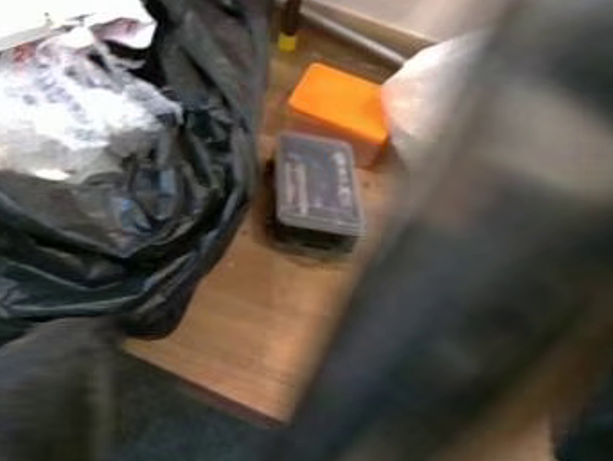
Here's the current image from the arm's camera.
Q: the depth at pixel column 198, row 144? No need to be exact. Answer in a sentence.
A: Measured from the camera, pixel column 198, row 144 is 44 centimetres away.
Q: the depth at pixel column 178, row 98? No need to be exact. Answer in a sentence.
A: Measured from the camera, pixel column 178, row 98 is 49 centimetres away.
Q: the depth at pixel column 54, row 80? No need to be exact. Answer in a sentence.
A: Measured from the camera, pixel column 54, row 80 is 50 centimetres away.
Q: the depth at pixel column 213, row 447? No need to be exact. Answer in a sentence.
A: Measured from the camera, pixel column 213, row 447 is 53 centimetres away.
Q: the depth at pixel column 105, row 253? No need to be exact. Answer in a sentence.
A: Measured from the camera, pixel column 105, row 253 is 39 centimetres away.
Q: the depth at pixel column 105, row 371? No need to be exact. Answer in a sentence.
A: Measured from the camera, pixel column 105, row 371 is 9 centimetres away.
